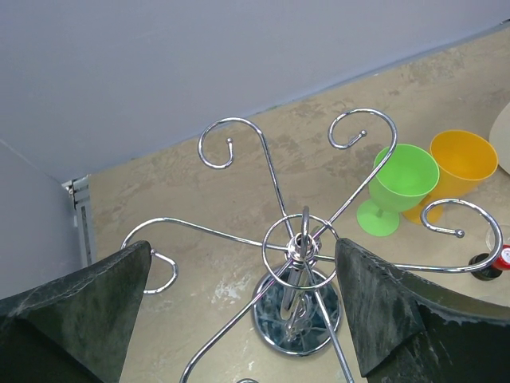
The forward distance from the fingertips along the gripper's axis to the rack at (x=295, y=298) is 0.9 in.
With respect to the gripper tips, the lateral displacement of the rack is 1.5 in to the right.
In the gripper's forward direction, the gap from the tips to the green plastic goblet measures 9.9 in.
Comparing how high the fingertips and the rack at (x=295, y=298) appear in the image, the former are higher.
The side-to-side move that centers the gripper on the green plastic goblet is 9.3 in to the right.
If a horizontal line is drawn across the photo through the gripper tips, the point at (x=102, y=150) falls above it.
